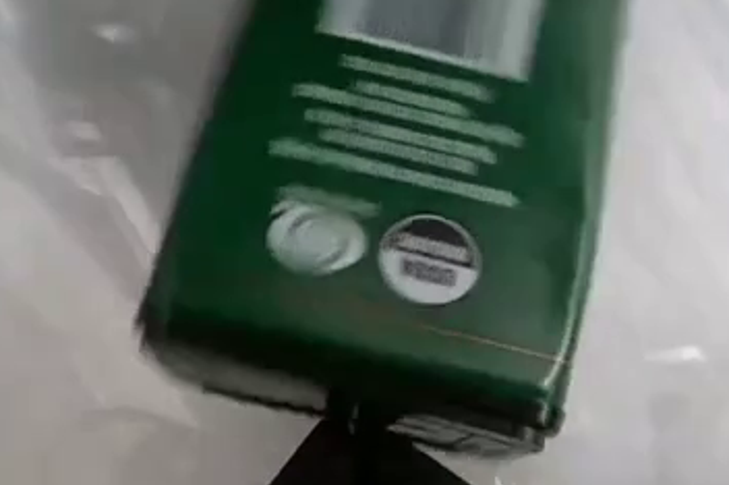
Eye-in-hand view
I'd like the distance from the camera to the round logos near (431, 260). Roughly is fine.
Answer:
About 10 cm
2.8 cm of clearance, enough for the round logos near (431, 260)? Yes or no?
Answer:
Yes
